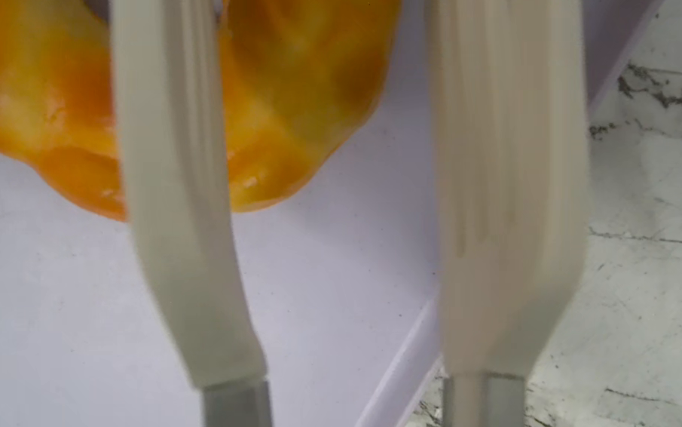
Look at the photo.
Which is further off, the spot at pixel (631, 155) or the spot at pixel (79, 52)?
the spot at pixel (631, 155)
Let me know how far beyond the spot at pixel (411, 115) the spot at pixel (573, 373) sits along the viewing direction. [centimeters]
roughly 3.4 centimeters
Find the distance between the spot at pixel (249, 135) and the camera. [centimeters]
roughly 11.1 centimeters
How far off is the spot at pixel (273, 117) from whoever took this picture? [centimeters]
roughly 11.1 centimeters
